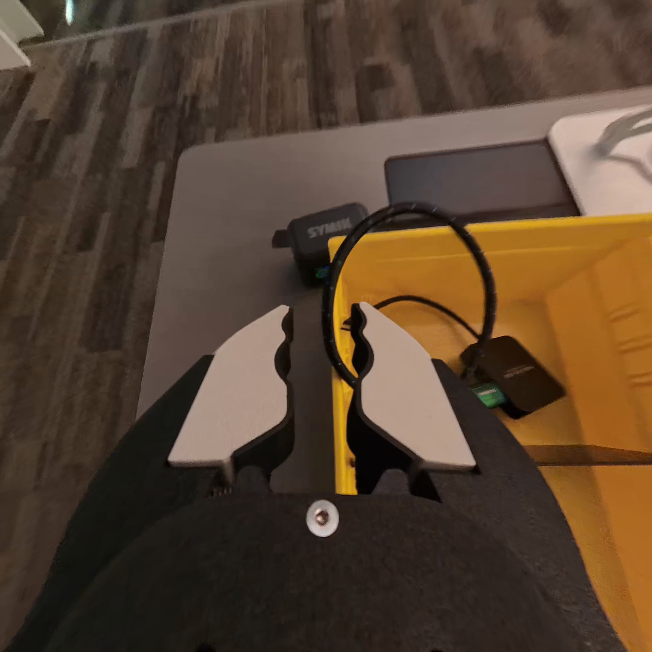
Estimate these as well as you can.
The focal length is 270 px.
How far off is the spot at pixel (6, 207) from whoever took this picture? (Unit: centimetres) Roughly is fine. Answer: 144 centimetres
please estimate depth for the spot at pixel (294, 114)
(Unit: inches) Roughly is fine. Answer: 56 inches
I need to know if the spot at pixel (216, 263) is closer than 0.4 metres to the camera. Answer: yes
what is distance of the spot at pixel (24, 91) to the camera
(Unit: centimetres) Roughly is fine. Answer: 177 centimetres
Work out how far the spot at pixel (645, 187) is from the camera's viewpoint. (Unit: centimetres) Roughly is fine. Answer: 28 centimetres
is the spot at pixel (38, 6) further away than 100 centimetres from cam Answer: yes
